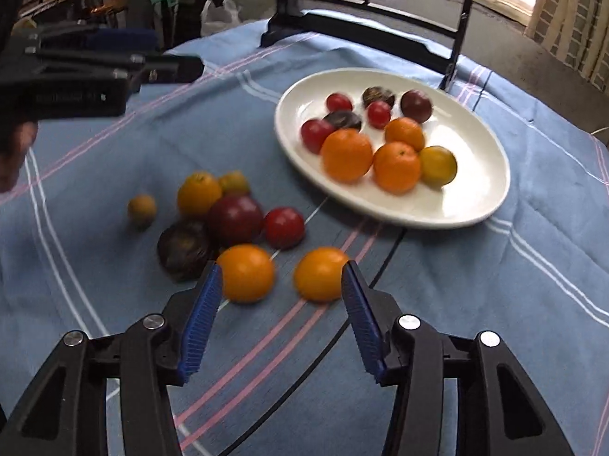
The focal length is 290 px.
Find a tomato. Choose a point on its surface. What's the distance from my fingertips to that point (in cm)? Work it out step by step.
Where the fingertips would meet: pixel (285, 274), depth ≈ 12.9 cm
Tomato: pixel (284, 226), depth ≈ 19.8 cm
Forward = object depth − fingertip depth = 19.8 − 12.9 = 6.9 cm
Right of the fingertips ≈ 0.0 cm
Down from the fingertips ≈ -1.5 cm
Distance = √(forward² + right² + down²) = √(6.9² + 0.0² + (-1.5)²) = 7.1 cm
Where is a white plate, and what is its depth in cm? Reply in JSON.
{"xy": [480, 204], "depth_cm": 21.1}
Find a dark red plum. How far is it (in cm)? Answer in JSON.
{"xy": [416, 106], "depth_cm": 29.4}
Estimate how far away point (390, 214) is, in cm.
18.8
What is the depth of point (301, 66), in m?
0.419
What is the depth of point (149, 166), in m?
0.269
